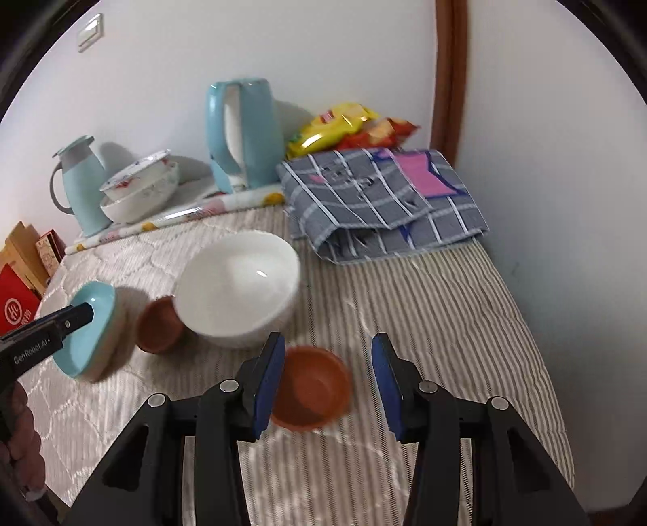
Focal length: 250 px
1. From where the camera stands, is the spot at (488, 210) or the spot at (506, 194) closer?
spot at (506, 194)
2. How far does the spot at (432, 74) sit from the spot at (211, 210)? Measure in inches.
21.7
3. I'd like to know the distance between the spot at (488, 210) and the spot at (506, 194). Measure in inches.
2.6
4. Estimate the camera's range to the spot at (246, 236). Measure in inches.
9.8
